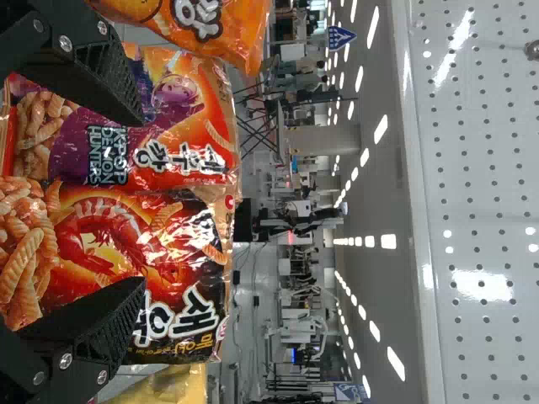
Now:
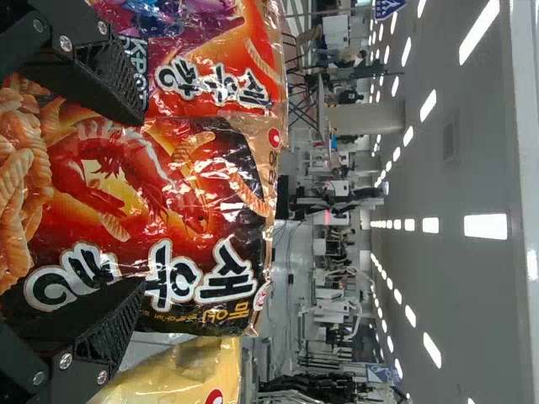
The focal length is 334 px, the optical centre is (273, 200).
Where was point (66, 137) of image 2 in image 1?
[67, 216]
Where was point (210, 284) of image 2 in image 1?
[181, 321]
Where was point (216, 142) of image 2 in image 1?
[183, 211]
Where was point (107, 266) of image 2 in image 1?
hidden
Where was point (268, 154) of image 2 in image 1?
[224, 215]
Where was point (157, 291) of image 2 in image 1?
[139, 331]
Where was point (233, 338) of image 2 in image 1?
[200, 364]
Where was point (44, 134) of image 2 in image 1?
[49, 214]
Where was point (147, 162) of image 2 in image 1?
[131, 231]
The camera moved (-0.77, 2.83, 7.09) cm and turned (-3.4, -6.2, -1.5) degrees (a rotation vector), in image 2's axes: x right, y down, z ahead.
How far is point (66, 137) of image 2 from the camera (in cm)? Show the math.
Match in image 1: (67, 216)
Lens distortion: small
Without the rotation = (67, 216) rotated by (3.4, 6.2, 1.5) degrees = (114, 191)
Shift in y = 191 - 137 = 54 px
Pixels from centre = 191 - 200 = -9 px
Depth = (focal length · move down - pixels from centre · move ahead) / shift = (334 · 2.83 - (-9) · 7.09) / 54 = (945.22 - (-63.81)) / 54 = 1009.03 / 54 = 18.7 cm
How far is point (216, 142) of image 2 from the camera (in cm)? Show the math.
Match in image 1: (183, 211)
Lens distortion: small
Without the rotation = (183, 211) rotated by (3.4, 6.2, 1.5) degrees = (221, 189)
Shift in y = 189 - 142 = 47 px
Pixels from centre = 189 - 200 = -11 px
Depth = (focal length · move down - pixels from centre · move ahead) / shift = (334 · 2.83 - (-11) · 7.09) / 47 = (945.22 - (-77.99)) / 47 = 1023.21 / 47 = 21.8 cm
